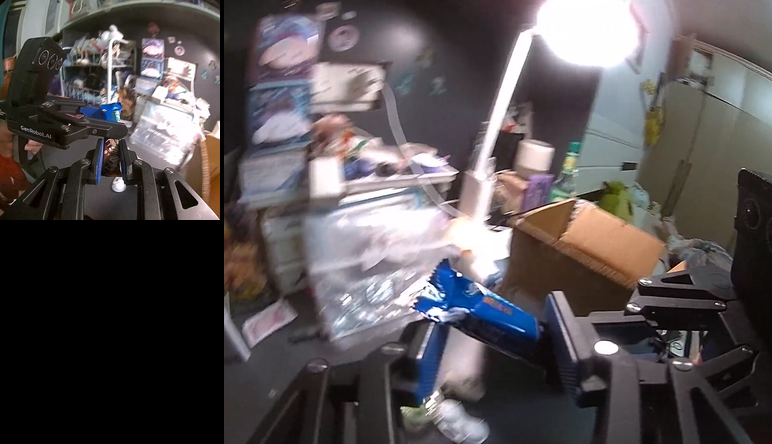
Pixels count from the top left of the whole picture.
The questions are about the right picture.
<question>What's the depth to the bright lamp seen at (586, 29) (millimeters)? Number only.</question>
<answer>334</answer>
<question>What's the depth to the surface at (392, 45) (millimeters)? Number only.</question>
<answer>409</answer>
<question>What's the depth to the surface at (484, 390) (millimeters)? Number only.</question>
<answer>267</answer>
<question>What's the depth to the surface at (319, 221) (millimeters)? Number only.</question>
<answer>279</answer>
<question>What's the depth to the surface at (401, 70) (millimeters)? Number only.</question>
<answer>453</answer>
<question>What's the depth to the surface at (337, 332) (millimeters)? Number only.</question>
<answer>261</answer>
